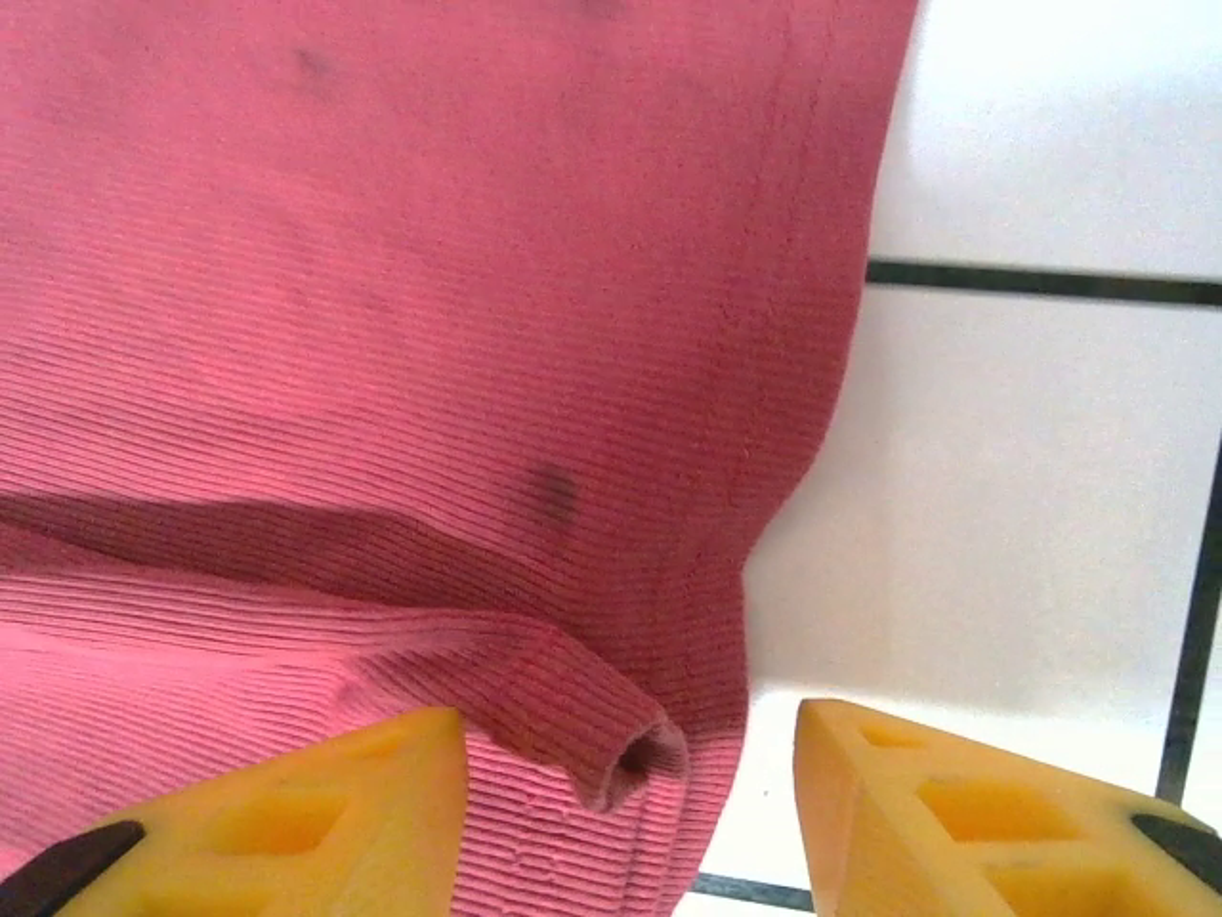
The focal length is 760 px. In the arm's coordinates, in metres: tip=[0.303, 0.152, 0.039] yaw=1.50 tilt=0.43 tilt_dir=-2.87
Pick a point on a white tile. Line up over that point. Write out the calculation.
White tile: pixel (1054, 142)
Where the gripper would land: (638, 712)
Offset right in the picture ≈ 0.059 m
Offset up in the picture ≈ 0.078 m
Picture right, in the arm's axes = (cos(yaw), sin(yaw)) = (cos(1.50), sin(1.50)) = (0.071, 0.997)
Picture up, in the arm's axes = (-sin(yaw), cos(yaw)) = (-0.997, 0.071)
Move = offset right * picture right + offset up * picture up = 0.059 * (0.071, 0.997) + 0.078 * (-0.997, 0.071) = (-0.074, 0.064) m
Goal = tip + move = (0.303, 0.152) + (-0.074, 0.064) = (0.229, 0.216) m
Length of the move = sqrt((-0.074)^2 + 0.064^2) = 0.098 m
Lined up already (within 0.02 m)? 0.098 >= 0.02, so no
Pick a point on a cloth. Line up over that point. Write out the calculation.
Cloth: pixel (426, 325)
Where the gripper would land: (638, 712)
Offset right in the picture ≈ -0.034 m
Offset up in the picture ≈ 0.056 m
Picture right, in the arm's axes = (cos(yaw), sin(yaw)) = (cos(1.50), sin(1.50)) = (0.071, 0.997)
Picture up, in the arm's axes = (-sin(yaw), cos(yaw)) = (-0.997, 0.071)
Move = offset right * picture right + offset up * picture up = -0.034 * (0.071, 0.997) + 0.056 * (-0.997, 0.071) = (-0.058, -0.030) m
Goal = tip + move = (0.303, 0.152) + (-0.058, -0.030) = (0.245, 0.122) m
Length of the move = sqrt((-0.058)^2 + (-0.030)^2) = 0.065 m
Lined up already (within 0.02 m)? 0.065 >= 0.02, so no
